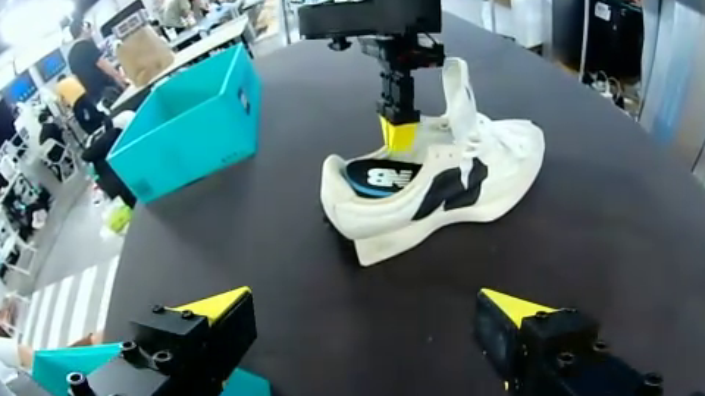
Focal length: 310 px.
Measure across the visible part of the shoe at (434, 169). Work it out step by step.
Real size ≈ 20.4 cm
Edge pixels: (350, 240), (493, 122)
Apparent size = √((493 - 350)² + (240 - 122)²) = 185 px
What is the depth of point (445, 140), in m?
0.331
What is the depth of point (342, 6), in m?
0.201
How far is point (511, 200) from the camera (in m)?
0.335
